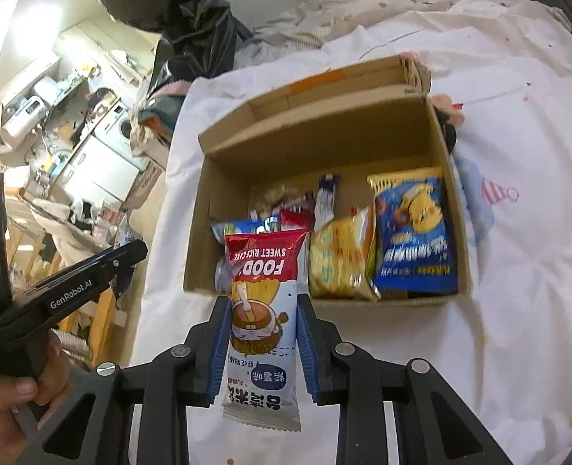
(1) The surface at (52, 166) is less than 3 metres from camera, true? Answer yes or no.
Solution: yes
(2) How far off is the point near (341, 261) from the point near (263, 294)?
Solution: 0.153 metres
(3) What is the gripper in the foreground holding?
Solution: A red and white packet
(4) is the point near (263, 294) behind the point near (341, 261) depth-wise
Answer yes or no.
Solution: no
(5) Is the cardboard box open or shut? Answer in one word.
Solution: Open
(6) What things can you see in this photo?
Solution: There is a cardboard box with colourful snack packets, a red and white packet, white bedding, black gripper parts and a cluttered area off to the side.
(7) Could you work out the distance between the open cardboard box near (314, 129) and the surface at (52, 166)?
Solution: 2.647 metres
